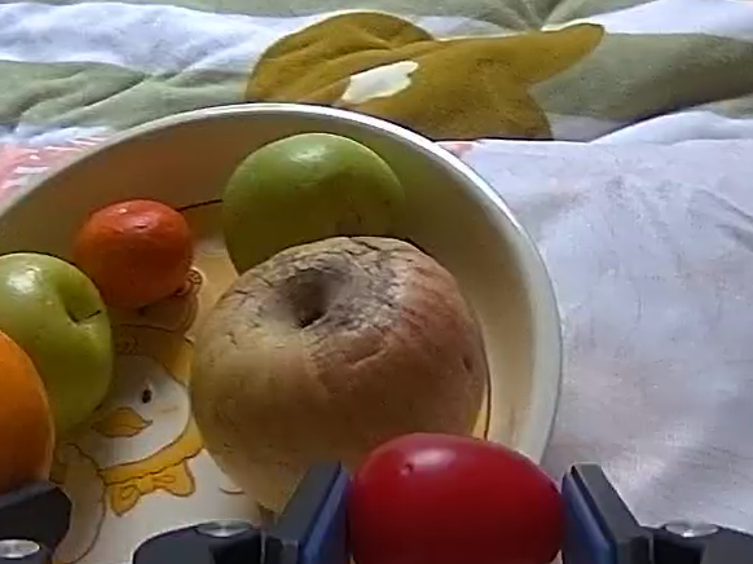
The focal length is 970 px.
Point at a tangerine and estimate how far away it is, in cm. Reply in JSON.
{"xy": [130, 249], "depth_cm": 28.9}
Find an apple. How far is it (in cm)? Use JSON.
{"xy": [44, 300], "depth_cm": 25.4}
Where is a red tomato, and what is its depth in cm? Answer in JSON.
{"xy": [453, 523], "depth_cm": 13.2}
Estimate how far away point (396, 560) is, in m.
0.132
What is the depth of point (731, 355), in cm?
28.5
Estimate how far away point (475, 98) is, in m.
0.634
